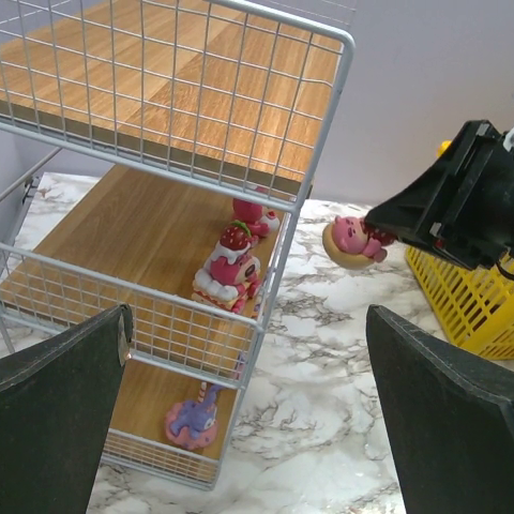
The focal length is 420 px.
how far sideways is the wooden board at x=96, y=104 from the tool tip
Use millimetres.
Left 78 millimeters
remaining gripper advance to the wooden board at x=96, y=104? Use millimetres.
113 millimeters
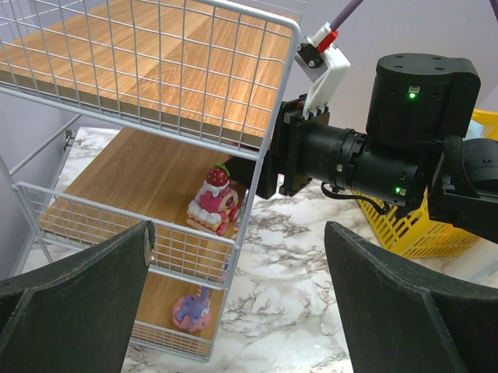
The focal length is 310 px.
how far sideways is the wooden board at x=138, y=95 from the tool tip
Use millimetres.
Left 62 millimeters
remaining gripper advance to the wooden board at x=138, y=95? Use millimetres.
81 millimeters
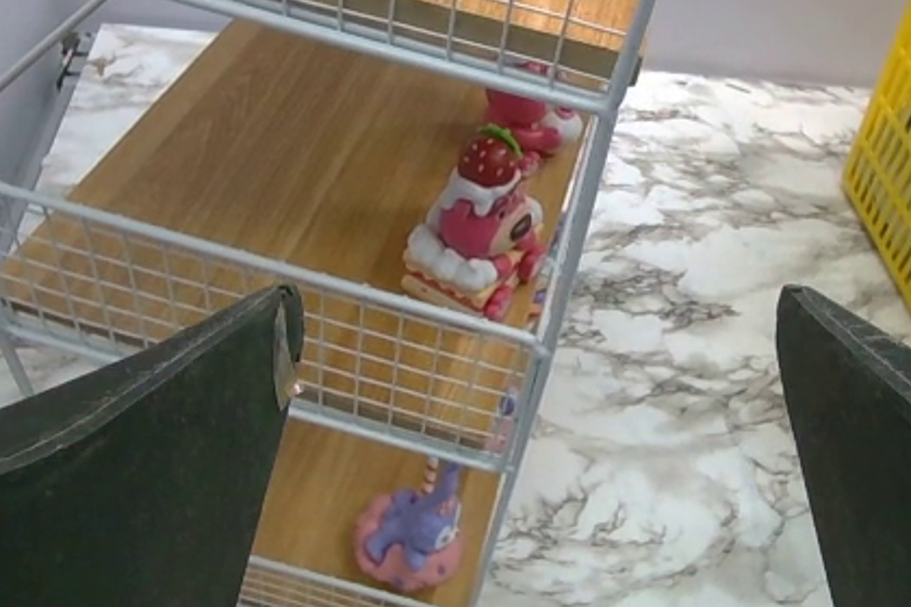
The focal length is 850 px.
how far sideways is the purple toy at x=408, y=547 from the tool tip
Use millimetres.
Left 83 millimeters
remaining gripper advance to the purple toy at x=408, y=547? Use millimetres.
69 millimeters
